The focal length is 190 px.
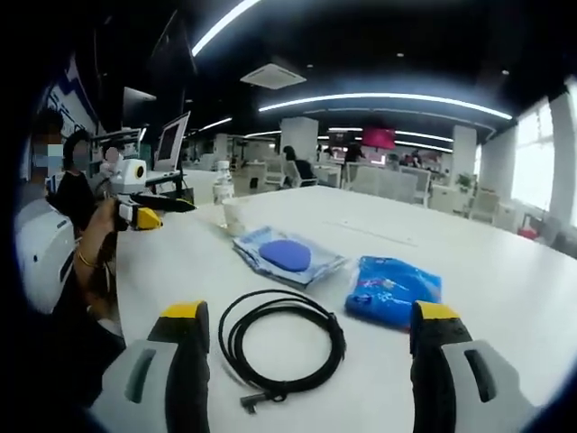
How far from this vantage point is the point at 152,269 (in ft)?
0.947

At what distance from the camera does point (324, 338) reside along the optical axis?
208 mm

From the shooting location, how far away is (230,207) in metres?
0.446

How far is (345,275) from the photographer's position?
1.159ft

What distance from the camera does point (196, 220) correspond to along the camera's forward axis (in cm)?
58.4

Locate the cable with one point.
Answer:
(283, 347)

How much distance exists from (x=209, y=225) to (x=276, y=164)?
2.962m

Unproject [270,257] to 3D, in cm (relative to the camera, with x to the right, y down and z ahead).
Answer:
(-6.8, 7.5, 36.9)

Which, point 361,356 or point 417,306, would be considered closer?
point 417,306

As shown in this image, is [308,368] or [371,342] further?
[371,342]

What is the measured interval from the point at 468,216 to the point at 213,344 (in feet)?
10.786

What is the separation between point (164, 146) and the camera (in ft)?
2.065

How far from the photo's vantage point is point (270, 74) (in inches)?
94.46

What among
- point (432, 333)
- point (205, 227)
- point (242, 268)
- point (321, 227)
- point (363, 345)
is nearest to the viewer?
point (432, 333)

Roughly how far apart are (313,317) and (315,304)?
2.0 centimetres

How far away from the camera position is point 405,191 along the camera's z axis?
1287 millimetres

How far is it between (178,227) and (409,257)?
683mm

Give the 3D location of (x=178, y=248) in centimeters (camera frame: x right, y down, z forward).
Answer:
(-31.2, 7.1, 38.8)
